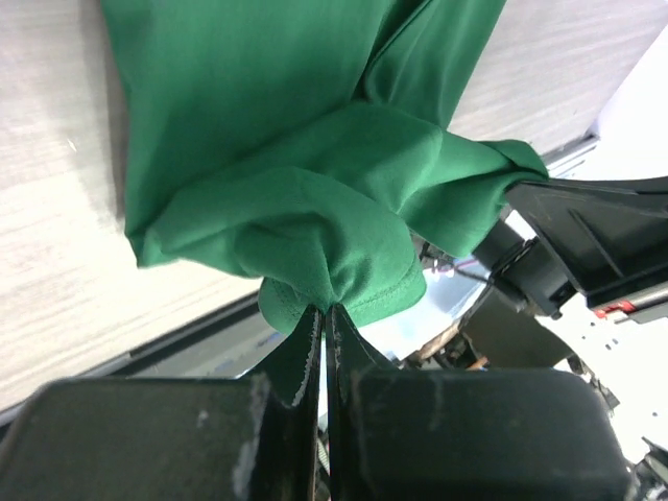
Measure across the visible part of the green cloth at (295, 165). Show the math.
Physical span ≈ 22.1 cm
Opposite edges: (128, 165), (542, 165)
Span in pixels = 542 − 128 = 414 px
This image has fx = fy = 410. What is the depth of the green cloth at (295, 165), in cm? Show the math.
Distance = focal length × physical span / span in pixels = 410 × 22.1 / 414 = 21.9 cm
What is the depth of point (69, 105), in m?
0.153
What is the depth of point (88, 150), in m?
0.170
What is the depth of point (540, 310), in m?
0.477
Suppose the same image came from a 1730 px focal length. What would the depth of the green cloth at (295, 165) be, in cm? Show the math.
Distance = focal length × physical span / span in pixels = 1730 × 22.1 / 414 = 92.4 cm
